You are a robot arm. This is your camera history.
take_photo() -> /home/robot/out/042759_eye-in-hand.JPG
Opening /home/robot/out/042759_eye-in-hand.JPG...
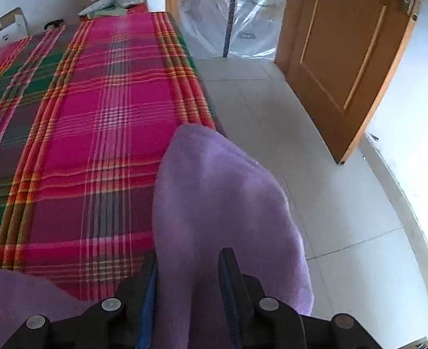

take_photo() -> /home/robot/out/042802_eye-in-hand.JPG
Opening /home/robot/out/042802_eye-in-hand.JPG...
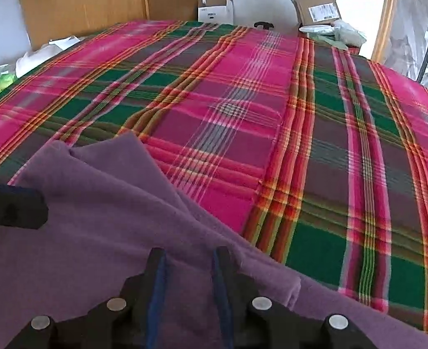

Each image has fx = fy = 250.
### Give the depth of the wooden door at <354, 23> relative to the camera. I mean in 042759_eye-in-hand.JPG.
892 mm

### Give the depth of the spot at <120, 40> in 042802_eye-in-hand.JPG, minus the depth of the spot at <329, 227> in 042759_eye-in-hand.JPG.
-566 mm

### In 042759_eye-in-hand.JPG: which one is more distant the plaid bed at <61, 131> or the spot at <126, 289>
The plaid bed at <61, 131>

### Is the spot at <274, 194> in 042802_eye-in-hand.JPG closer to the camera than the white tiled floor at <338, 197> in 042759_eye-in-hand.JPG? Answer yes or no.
Yes

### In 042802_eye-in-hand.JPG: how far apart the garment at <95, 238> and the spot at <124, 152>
67 mm

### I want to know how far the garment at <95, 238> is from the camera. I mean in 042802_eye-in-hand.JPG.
125 mm

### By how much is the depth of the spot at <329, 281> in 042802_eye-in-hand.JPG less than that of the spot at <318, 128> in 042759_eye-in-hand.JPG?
1237 mm

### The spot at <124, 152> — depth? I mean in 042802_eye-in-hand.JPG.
169 mm

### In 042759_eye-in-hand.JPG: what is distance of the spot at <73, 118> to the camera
210 mm

